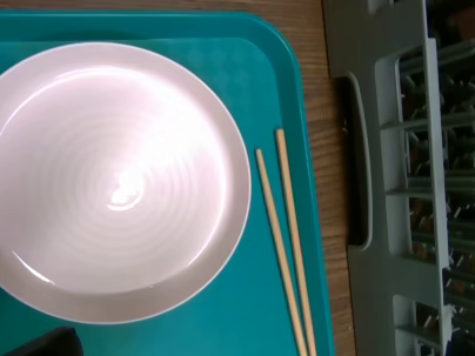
If the image were mirrored left to right before planning, on which side, left or right, would the dish rack seen at <457, 135> appear?
(1) right
(2) left
Answer: 2
After the wrist spins the camera 180 degrees about its viewing axis, where does the white plate seen at <100, 168> appear, right or left?
(1) right
(2) left
Answer: 1
To drag the dish rack seen at <457, 135> toward the middle of the image, which side of it do you hold, left or right?
(1) left
(2) right
Answer: 1
